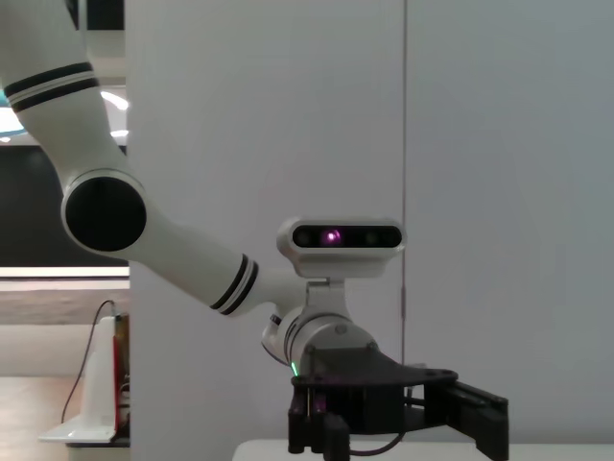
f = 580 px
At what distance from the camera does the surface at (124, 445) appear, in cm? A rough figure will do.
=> 179 centimeters
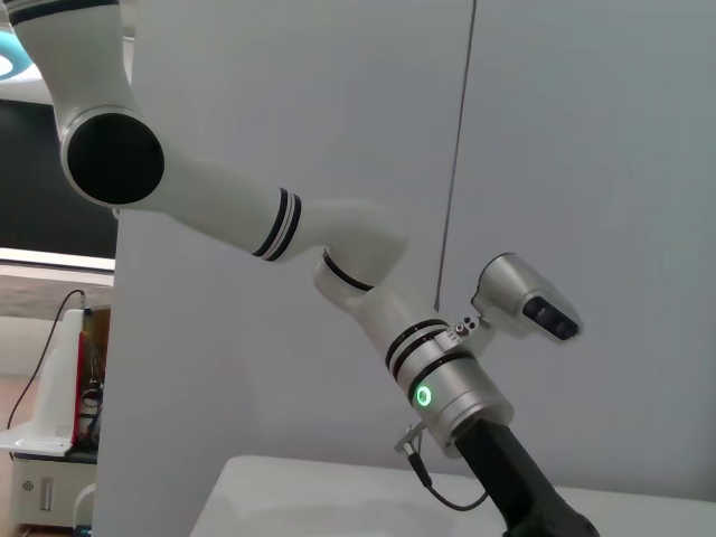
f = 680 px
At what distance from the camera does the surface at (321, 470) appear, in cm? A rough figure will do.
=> 73 centimeters
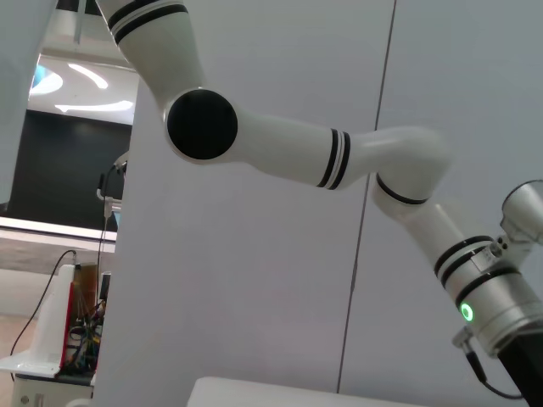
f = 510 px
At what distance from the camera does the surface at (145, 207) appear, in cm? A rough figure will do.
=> 78 centimeters
